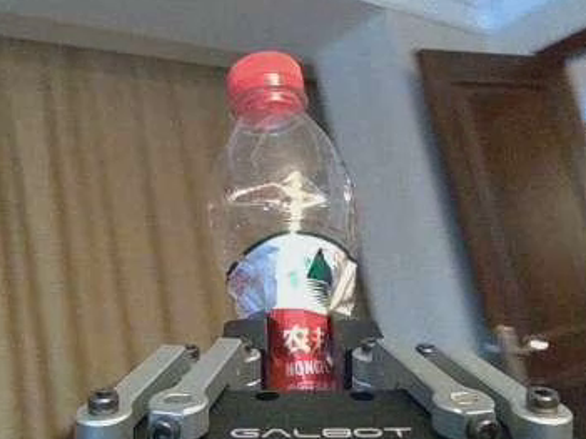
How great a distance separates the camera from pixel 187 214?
2678 mm

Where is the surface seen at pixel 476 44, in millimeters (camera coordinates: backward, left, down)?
(-2893, -811, -777)

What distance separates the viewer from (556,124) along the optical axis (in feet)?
8.65

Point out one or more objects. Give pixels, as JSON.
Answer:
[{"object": "bottle", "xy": [289, 222]}]

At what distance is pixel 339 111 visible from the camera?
271.0 cm

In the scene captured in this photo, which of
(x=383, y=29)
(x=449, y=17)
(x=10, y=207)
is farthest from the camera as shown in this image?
(x=449, y=17)

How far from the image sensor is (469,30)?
2900mm

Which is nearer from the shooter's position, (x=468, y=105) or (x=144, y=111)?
(x=468, y=105)

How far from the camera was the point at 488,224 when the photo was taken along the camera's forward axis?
2.29m

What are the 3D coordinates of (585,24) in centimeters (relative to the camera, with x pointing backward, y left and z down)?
(-270.1, -120.3, -80.7)

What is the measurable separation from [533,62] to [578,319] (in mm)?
1042

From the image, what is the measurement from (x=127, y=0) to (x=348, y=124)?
1.02 metres

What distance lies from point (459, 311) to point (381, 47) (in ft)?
3.40

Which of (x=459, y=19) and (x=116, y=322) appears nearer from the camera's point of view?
(x=116, y=322)

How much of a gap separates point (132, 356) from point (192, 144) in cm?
92.9

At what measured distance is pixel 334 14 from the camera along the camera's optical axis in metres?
2.50

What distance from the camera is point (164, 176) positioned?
8.692 ft

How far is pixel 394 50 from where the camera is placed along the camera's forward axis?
2494 mm
